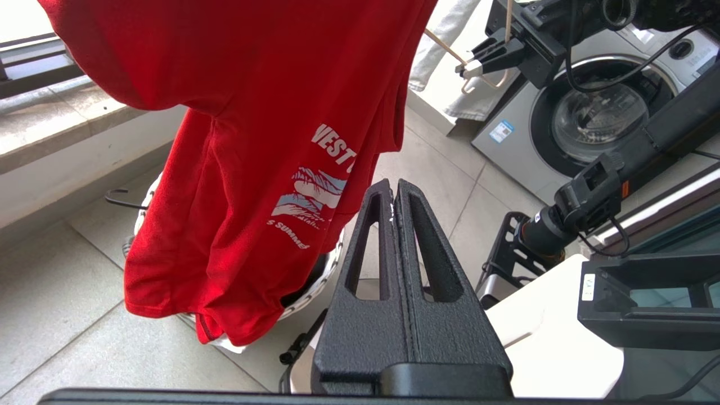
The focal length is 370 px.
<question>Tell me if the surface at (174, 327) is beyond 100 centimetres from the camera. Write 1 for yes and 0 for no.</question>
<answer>0</answer>
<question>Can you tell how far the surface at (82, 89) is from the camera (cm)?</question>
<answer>74.9</answer>
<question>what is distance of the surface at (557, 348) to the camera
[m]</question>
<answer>0.368</answer>
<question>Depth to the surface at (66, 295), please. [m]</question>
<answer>0.802</answer>
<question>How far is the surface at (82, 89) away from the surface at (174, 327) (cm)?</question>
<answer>55.2</answer>
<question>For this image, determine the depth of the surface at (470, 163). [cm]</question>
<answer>170.5</answer>
